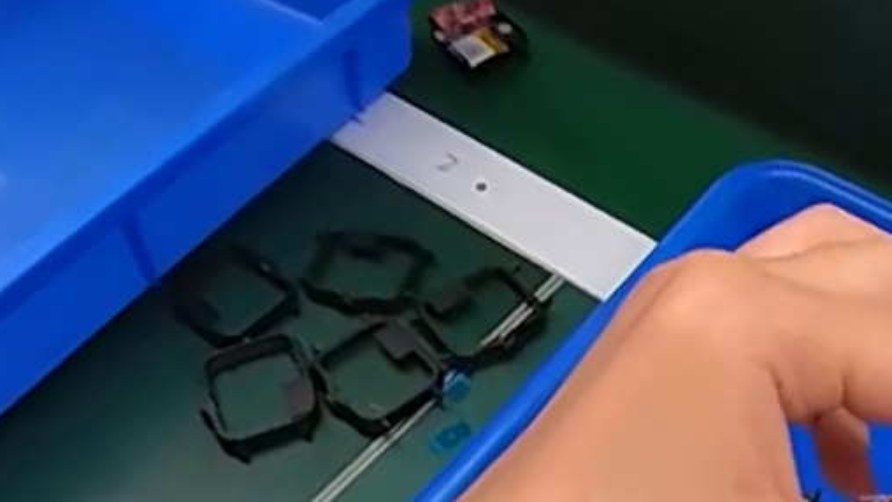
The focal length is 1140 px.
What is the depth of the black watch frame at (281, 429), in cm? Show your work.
Endpoints: (250, 339), (250, 462)
Actual span ≈ 4.4 cm
Span in pixels = 462 - 339 = 123 px
Distance = focal length * actual span / span in pixels = 1140 * 4.4 / 123 = 40.8 cm
